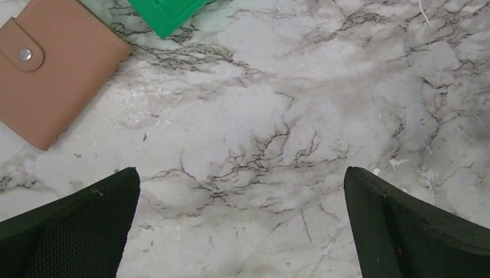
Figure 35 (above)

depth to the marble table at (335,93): 303 mm
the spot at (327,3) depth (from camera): 296 mm
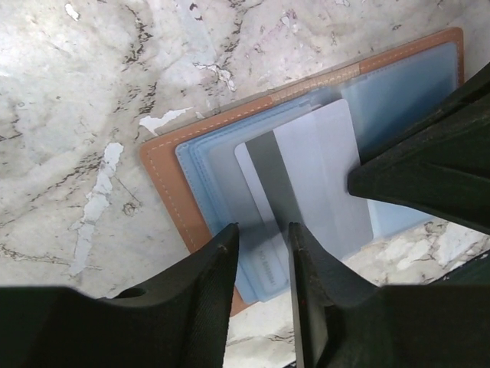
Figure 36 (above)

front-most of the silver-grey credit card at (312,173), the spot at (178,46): the spot at (178,46)
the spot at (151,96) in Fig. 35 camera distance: 292 mm
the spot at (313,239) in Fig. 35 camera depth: 312 mm
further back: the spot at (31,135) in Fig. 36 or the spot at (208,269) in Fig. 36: the spot at (31,135) in Fig. 36
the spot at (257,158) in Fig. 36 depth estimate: 147 mm
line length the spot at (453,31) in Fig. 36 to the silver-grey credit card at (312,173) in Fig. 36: 98 mm
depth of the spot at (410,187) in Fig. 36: 143 mm
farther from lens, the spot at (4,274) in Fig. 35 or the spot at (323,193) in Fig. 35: the spot at (323,193) in Fig. 35
